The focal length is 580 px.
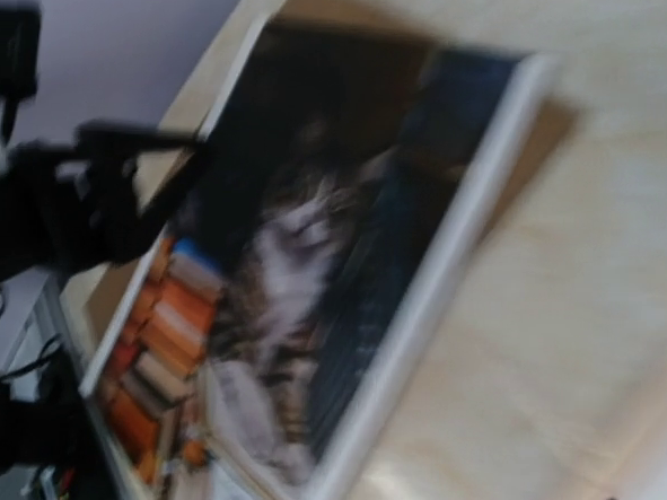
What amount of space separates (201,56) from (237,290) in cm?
30.2

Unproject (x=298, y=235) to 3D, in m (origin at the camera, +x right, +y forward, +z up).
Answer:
(-0.024, 0.388, 0.010)

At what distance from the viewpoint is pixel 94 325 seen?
0.542 m

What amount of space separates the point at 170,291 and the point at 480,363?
0.280 metres

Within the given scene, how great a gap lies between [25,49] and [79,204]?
0.088 meters

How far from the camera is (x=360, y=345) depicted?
330 millimetres

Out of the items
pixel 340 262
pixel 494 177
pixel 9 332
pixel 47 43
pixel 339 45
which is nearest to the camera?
pixel 494 177

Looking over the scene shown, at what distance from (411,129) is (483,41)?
7.1 centimetres

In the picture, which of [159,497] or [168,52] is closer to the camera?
[159,497]

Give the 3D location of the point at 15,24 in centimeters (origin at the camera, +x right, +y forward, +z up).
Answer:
(-15.9, 25.5, 11.3)

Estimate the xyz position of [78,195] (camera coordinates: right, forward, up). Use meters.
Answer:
(-0.119, 0.256, 0.025)

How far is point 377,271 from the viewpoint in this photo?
33.7cm

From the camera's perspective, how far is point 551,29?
0.309 m

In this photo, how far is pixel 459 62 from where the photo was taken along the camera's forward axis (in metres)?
0.341

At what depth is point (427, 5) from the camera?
375 millimetres

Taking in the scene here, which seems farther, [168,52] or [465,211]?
[168,52]

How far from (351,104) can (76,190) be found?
20.3cm

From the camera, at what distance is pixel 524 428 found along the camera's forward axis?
0.259 metres

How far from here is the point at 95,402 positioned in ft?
1.641

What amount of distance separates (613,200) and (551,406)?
0.103 metres

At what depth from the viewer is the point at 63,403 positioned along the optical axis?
1.698ft

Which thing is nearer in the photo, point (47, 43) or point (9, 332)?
point (47, 43)

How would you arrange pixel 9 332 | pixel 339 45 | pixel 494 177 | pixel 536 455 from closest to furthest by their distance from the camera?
pixel 536 455 → pixel 494 177 → pixel 339 45 → pixel 9 332
